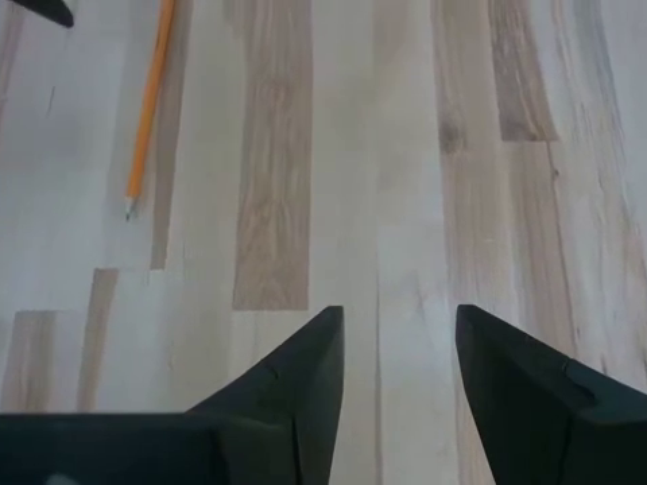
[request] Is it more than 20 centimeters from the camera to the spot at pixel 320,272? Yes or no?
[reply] Yes.
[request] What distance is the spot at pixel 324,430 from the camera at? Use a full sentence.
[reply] From the lens, the spot at pixel 324,430 is about 8 centimeters away.
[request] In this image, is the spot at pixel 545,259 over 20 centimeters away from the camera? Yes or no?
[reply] Yes.
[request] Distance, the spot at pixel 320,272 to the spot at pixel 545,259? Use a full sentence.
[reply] The spot at pixel 320,272 and the spot at pixel 545,259 are 14 centimeters apart.
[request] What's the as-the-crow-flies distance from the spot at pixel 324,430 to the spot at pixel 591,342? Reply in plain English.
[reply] Straight-line distance, the spot at pixel 324,430 to the spot at pixel 591,342: 24 centimeters.
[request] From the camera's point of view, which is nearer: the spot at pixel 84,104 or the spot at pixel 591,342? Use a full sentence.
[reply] In this photo, of the spot at pixel 84,104 and the spot at pixel 591,342, the one closer to the camera is the spot at pixel 591,342.
